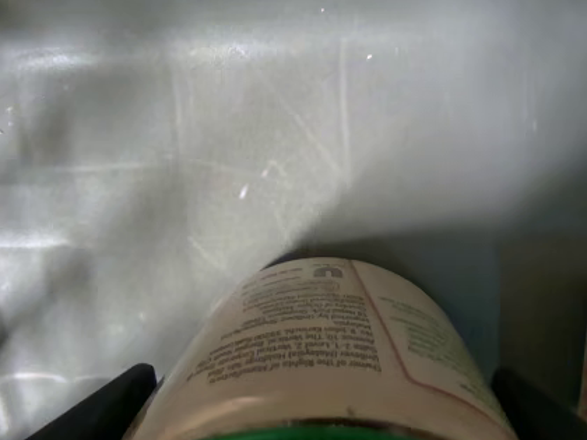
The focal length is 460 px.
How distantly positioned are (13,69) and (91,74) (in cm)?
1.8

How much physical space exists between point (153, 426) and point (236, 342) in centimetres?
1.8

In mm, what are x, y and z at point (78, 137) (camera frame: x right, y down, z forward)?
(-50, -19, 110)

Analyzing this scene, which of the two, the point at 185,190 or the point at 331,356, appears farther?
the point at 185,190

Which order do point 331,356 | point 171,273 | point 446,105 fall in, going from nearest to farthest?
point 331,356 < point 446,105 < point 171,273

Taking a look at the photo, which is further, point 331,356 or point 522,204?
point 522,204

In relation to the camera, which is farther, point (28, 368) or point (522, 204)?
point (28, 368)

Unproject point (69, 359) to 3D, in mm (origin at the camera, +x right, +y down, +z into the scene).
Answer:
(-60, 38, 125)

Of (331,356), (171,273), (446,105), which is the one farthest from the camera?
(171,273)

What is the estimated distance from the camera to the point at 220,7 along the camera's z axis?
97 mm

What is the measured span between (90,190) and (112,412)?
0.191 feet

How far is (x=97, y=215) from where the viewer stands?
0.375 ft

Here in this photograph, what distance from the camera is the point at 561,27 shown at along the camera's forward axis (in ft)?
0.285

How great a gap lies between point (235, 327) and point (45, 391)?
8.0 centimetres

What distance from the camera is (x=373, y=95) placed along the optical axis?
0.097 m

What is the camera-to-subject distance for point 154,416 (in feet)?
0.217

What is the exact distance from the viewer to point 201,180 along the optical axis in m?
0.108

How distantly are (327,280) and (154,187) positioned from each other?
48 millimetres

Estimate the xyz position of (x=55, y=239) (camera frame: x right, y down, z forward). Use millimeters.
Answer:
(-59, 5, 118)

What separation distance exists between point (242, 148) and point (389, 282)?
0.044 metres

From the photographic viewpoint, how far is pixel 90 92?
0.107m

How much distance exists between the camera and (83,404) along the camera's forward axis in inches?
2.89

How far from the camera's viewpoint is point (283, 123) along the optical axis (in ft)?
0.334
